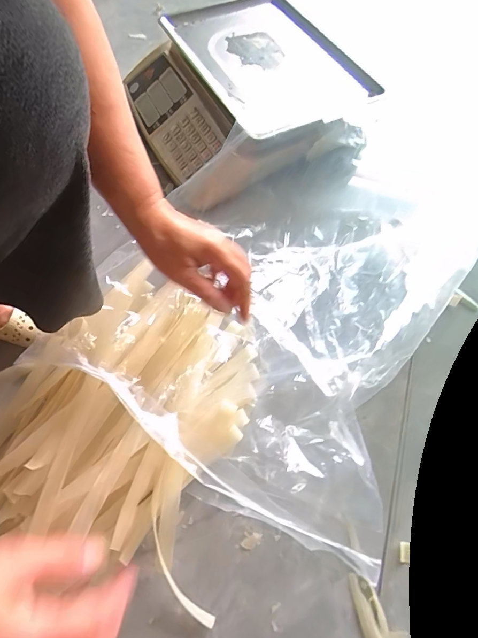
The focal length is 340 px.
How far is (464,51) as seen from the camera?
0.424 meters

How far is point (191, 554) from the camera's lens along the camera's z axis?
0.367m

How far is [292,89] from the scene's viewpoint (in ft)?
1.826

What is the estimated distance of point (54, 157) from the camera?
15.1 cm

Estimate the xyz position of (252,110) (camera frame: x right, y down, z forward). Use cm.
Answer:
(2.4, -38.3, 59.7)

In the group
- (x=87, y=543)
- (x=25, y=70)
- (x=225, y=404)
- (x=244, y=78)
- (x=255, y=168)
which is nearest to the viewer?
(x=25, y=70)

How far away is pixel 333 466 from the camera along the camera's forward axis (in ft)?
0.990

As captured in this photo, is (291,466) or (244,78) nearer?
(291,466)

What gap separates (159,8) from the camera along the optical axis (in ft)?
2.372

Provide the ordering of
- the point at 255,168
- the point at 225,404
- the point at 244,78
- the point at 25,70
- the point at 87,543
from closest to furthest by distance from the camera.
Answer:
the point at 25,70
the point at 87,543
the point at 225,404
the point at 255,168
the point at 244,78

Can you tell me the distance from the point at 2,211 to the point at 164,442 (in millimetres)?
208

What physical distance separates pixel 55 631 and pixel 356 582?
279 mm

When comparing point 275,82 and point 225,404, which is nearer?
point 225,404

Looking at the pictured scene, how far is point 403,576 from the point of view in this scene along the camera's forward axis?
1.227 ft

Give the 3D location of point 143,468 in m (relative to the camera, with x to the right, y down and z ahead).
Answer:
(-0.099, 0.152, 0.358)

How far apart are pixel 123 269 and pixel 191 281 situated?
0.160 metres

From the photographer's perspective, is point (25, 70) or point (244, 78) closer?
point (25, 70)

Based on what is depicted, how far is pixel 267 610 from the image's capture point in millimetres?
355

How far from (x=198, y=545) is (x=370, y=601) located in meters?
0.177

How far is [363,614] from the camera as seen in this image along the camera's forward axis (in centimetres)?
35.7

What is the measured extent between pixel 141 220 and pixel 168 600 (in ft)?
1.193

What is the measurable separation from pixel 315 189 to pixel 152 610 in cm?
56.8

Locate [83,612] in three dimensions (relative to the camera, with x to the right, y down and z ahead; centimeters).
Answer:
(-10.6, 19.9, 24.3)
